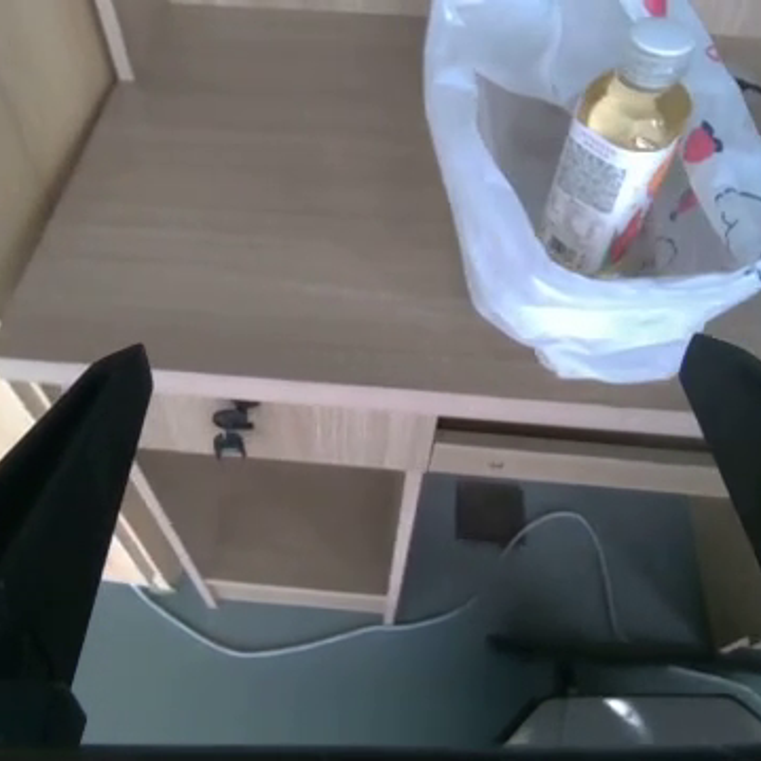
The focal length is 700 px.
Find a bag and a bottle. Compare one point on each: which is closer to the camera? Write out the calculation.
Bag: at (514, 51), depth: about 54.7 cm
Bottle: at (633, 113), depth: about 40.1 cm
Comparison: 40.1 < 54.7
Closer to the camera: bottle
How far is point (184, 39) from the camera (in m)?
0.67
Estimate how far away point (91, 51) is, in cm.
59.2
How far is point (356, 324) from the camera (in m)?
0.48
